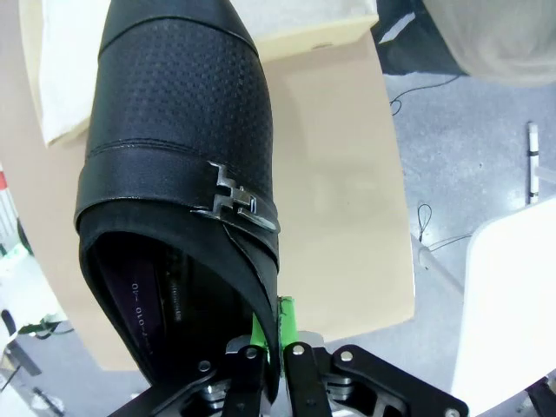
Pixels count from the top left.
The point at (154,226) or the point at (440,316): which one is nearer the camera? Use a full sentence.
Depth-wise, of the point at (154,226) and the point at (440,316), the nearer is the point at (154,226).
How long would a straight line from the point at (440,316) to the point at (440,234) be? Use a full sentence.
Taking depth into account, the point at (440,316) and the point at (440,234) are 49.9 cm apart.
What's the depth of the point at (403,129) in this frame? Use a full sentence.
Relative to the camera, the point at (403,129) sits at a depth of 120.3 cm.
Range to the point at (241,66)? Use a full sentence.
The point at (241,66) is at a depth of 12.7 cm.
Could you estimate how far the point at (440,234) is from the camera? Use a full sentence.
Measured from the camera, the point at (440,234) is 136.9 cm away.
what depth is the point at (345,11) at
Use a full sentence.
Judging by eye, the point at (345,11) is 24.5 cm from the camera.
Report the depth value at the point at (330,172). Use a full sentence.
Seen from the camera, the point at (330,172) lies at a depth of 39.0 cm.
